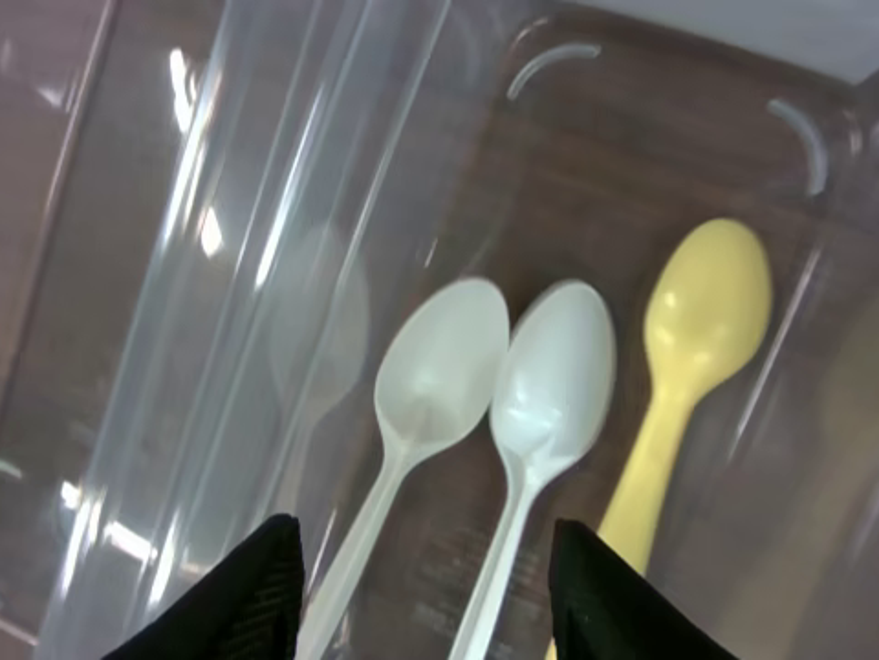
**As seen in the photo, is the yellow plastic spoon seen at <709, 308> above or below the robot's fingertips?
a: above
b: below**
a

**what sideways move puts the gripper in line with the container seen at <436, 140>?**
right 0.3 cm

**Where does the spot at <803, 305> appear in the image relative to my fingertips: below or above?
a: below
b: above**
b

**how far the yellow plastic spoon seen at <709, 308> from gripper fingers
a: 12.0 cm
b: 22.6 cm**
a

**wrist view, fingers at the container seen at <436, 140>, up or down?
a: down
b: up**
b

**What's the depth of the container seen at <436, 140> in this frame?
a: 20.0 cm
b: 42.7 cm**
a

